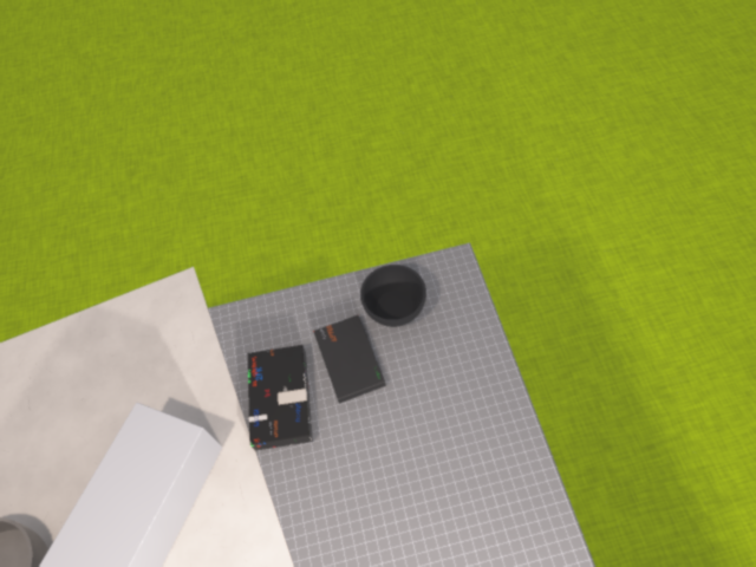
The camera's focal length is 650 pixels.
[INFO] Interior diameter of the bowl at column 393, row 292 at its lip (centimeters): 7.7
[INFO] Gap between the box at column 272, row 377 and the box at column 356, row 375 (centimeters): 1.8
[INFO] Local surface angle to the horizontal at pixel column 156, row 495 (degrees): 0
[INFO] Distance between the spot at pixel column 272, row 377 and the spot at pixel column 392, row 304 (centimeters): 18.2
